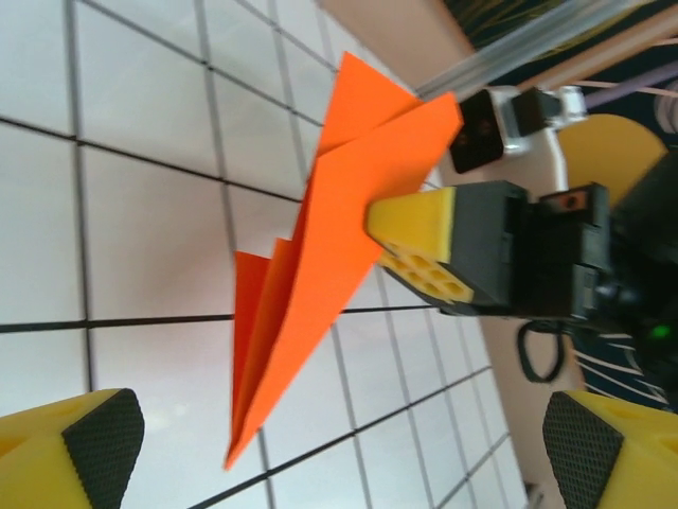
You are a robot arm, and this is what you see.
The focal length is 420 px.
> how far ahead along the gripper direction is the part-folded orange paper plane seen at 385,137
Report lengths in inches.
Measured along the approach axis, the fingertips are short of the part-folded orange paper plane seen at 385,137 by 5.3in.
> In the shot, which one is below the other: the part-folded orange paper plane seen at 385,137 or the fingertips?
The fingertips appear below the part-folded orange paper plane seen at 385,137 in the shot.
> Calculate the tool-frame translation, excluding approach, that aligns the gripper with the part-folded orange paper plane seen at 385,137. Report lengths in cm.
To center the part-folded orange paper plane seen at 385,137 on the tool axis, the gripper moves 2.1cm to the right and 3.5cm up.
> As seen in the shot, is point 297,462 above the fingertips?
No.
